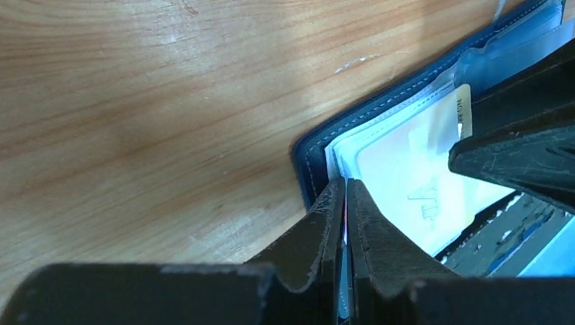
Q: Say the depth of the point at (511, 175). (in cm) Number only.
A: 15.3
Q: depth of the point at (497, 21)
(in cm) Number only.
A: 16.4
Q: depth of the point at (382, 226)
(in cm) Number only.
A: 9.8
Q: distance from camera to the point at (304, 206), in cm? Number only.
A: 14.7
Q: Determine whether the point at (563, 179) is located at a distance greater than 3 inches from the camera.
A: Yes.
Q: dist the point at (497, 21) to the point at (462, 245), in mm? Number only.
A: 148
